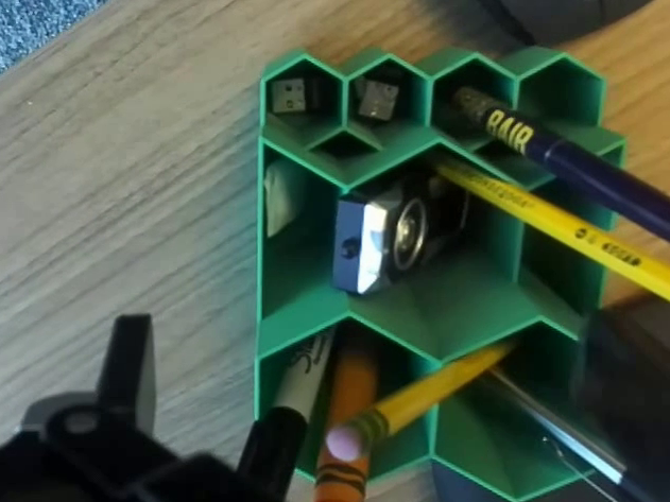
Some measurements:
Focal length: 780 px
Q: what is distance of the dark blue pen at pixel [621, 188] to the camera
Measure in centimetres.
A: 20.4 cm.
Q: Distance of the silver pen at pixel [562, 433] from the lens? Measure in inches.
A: 9.2 in.
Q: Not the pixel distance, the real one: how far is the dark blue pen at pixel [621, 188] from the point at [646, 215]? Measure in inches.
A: 0.4 in.
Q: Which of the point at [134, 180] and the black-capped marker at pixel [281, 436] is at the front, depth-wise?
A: The black-capped marker at pixel [281, 436].
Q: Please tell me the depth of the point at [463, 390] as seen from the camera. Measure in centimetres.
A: 26.3 cm.
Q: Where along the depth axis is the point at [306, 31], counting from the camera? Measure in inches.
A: 10.9 in.
